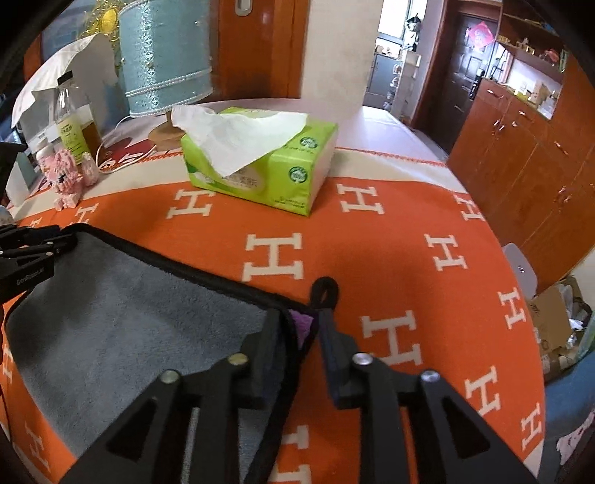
How far does the camera sit from the surface at column 431, row 334?
Answer: about 15.0 centimeters
Camera distance of the surface at column 311, row 159?
Answer: about 16.1 centimeters
in the picture how much farther away the surface at column 367, row 110 is than the surface at column 421, row 349
Answer: about 29.6 centimeters
i need the depth for the surface at column 238, row 289
Answer: about 15.0 centimeters
Given 10 centimeters, is the surface at column 489, row 293 nearer the camera than that? True or false?
Answer: false
What is the depth value of the surface at column 259, row 353?
Answer: about 7.9 centimeters
